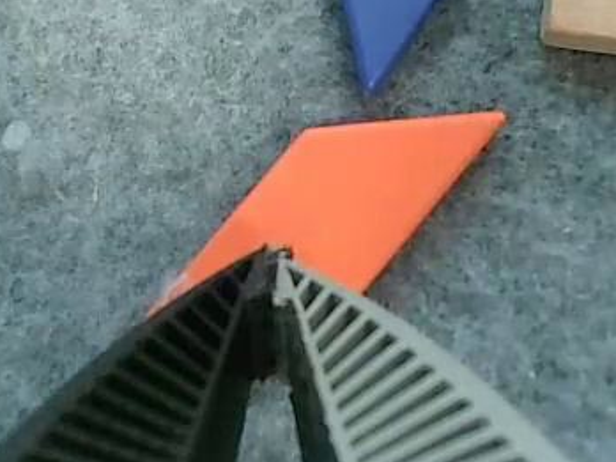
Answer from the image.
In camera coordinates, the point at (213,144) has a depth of 6 inches.
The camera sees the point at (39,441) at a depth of 3 inches.
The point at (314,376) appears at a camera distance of 4 inches.
